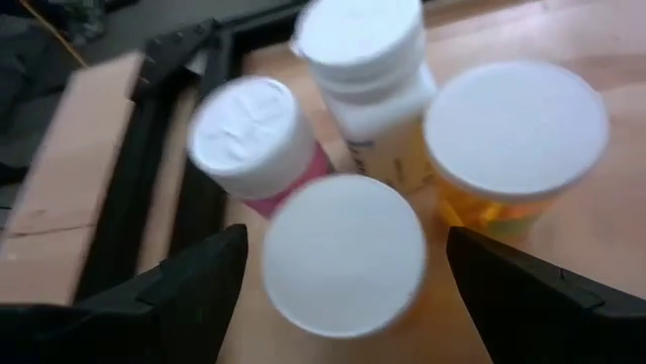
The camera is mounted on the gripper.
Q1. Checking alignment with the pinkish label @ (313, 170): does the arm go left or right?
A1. left

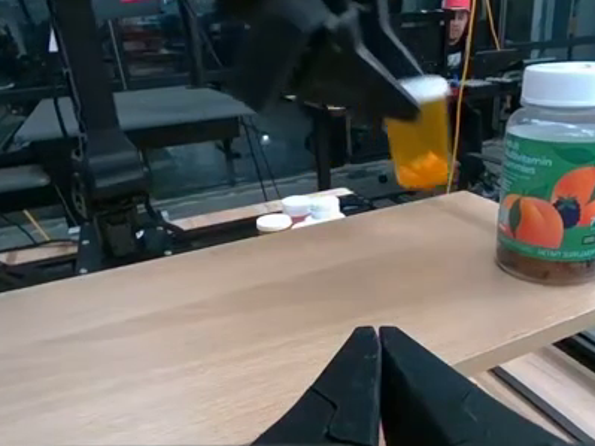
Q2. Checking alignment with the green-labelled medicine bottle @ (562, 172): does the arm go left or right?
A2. right

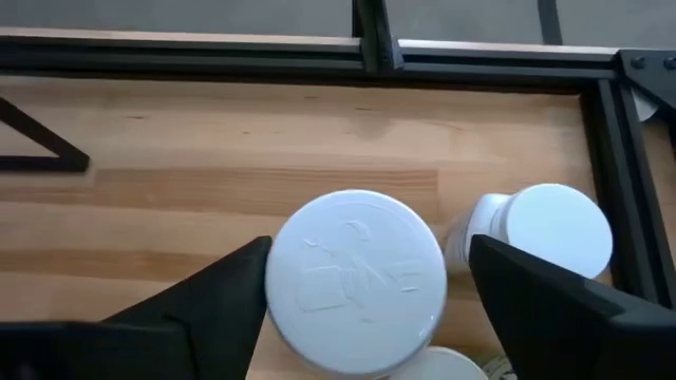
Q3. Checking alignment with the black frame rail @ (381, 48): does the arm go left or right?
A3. right

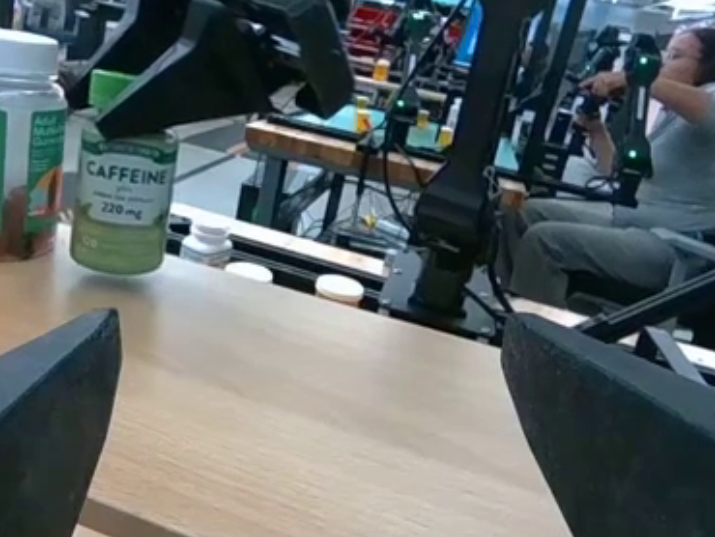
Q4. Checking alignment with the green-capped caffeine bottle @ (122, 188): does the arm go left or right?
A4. left

